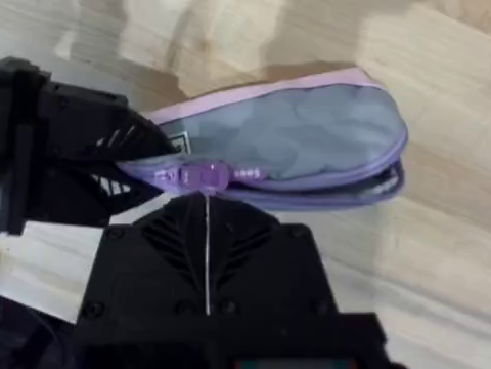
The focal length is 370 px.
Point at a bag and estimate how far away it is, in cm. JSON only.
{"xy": [292, 144], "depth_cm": 24.8}
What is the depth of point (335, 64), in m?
0.293
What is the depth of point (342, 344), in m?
0.096
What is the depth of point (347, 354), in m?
0.094
